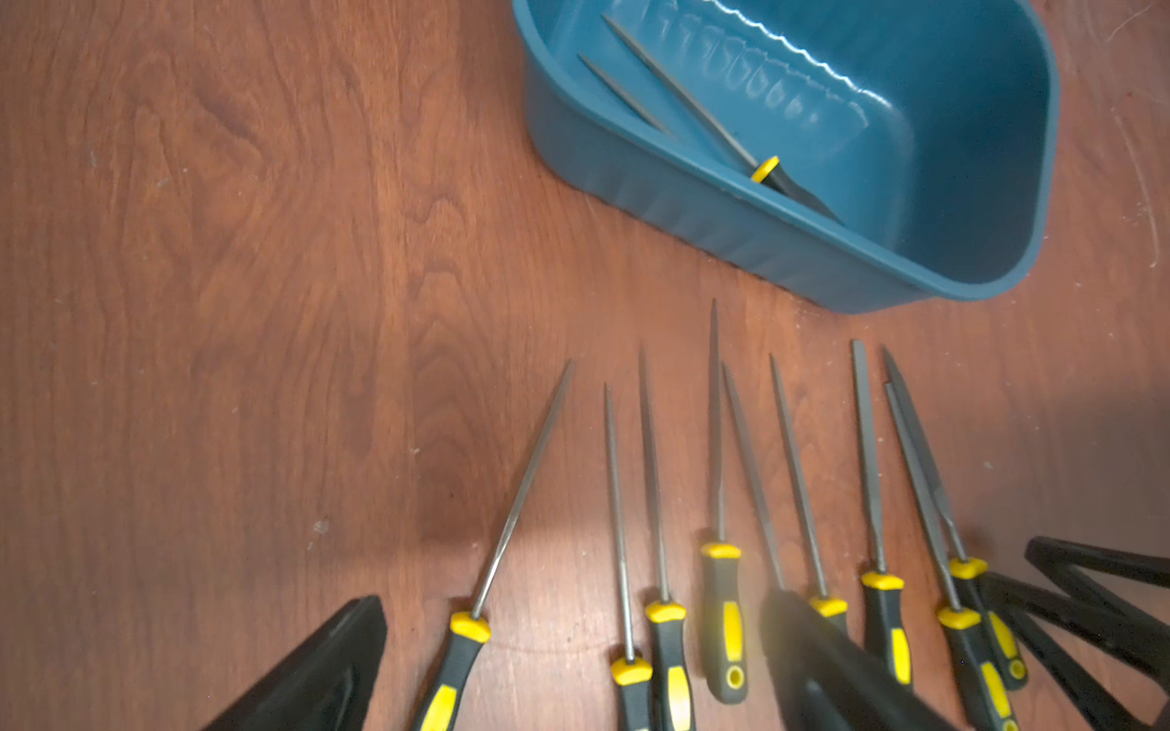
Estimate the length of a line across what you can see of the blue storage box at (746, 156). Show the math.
Actual size ≈ 23.1 cm
Endpoints: (542, 156), (1053, 156)
Size in the image = 1053 − 542 = 511 px
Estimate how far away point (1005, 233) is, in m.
0.186
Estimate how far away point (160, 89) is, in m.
0.178
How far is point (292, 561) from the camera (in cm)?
16.4
